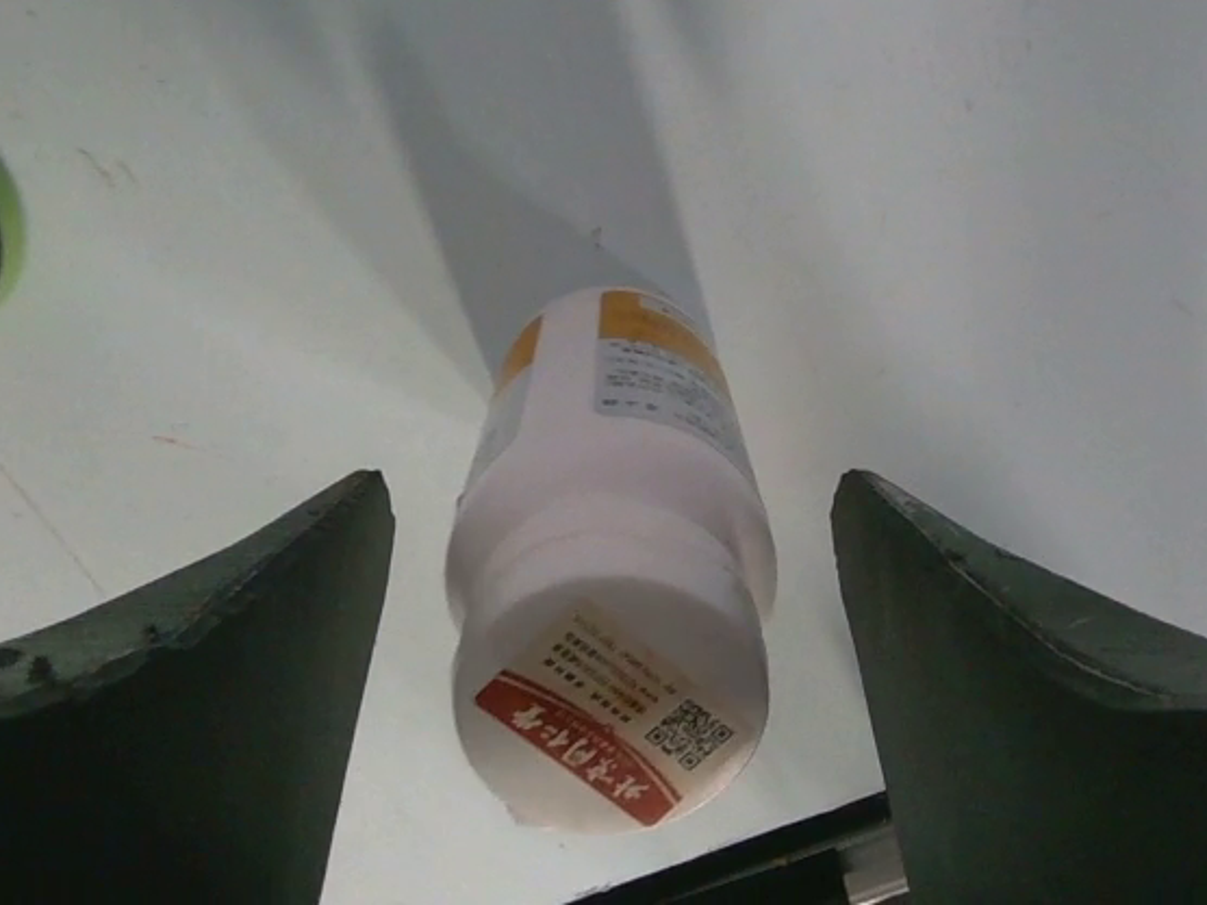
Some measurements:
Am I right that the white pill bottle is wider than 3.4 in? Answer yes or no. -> No
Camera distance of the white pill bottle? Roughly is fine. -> Around 4 in
